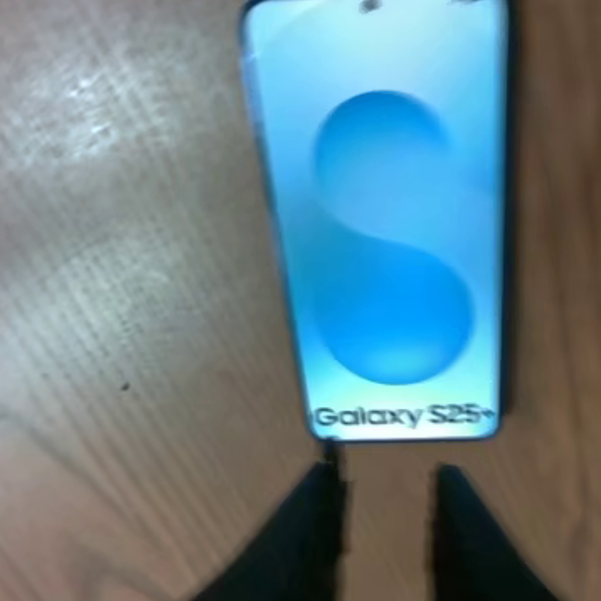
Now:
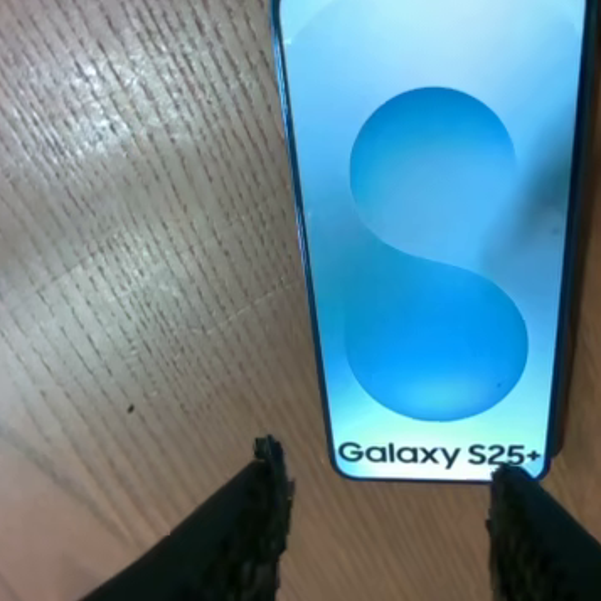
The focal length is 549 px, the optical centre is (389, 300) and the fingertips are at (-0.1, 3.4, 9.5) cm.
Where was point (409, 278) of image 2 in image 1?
[370, 257]
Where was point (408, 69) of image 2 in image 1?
[357, 75]
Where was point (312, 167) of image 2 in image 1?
[284, 163]
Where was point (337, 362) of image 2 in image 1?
[311, 336]
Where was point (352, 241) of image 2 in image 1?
[320, 226]
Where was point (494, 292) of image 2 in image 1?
[442, 267]
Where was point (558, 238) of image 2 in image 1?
[493, 218]
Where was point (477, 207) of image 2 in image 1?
[423, 193]
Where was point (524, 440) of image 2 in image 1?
[477, 398]
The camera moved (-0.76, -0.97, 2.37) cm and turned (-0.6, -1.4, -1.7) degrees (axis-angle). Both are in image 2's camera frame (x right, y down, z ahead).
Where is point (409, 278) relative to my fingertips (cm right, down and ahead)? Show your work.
Match in image 1: (370, 257)
Lens distortion: small
Corrected for the turn = (370, 257) rotated by (0.6, 1.4, 1.7) degrees = (385, 251)
Disparity in y = 251 - 278 = -27 px
Pixels from centre = 251 - 300 = -49 px
Depth = (focal length * move down - pixels from centre * move ahead) / disparity = (549 * (-0.97) - (-49) * 2.37) / (-27) = (-532.53 - (-116.13)) / (-27) = -416.4 / (-27) = 15.4 cm
Right of the camera = (x - centre x) * depth / focal length = (409 - 389) * 15.4 / 549 = 0.6 cm
Down from the camera = (y - centre y) * depth / focal length = (278 - 300) * 15.4 / 549 = -0.6 cm
Offset = (right, down, depth) - fingertips = (0.6, -0.6, 15.4) - (-0.1, 3.4, 9.5) = (0.7, -4.0, 5.9) cm
Would closing now pinch that exact spot? no
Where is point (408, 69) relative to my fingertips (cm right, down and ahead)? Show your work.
Match in image 1: (357, 75)
Lens distortion: small
Corrected for the turn = (357, 75) rotated by (0.6, 1.4, 1.7) degrees = (377, 68)
Disparity in x = 377 - 408 = -31 px
Pixels from centre = 377 - 389 = -12 px
Depth = (focal length * move right - pixels from centre * move ahead) / disparity = (549 * (-0.76) - (-12) * 2.37) / (-31) = (-417.24 - (-28.44)) / (-31) = -388.8 / (-31) = 12.5 cm
Right of the camera = (x - centre x) * depth / focal length = (408 - 389) * 12.5 / 549 = 0.4 cm
Down from the camera = (y - centre y) * depth / focal length = (69 - 300) * 12.5 / 549 = -5.3 cm
Offset = (right, down, depth) - fingertips = (0.4, -5.3, 12.5) - (-0.1, 3.4, 9.5) = (0.5, -8.7, 3.0) cm
Would closing now pinch that exact spot? no
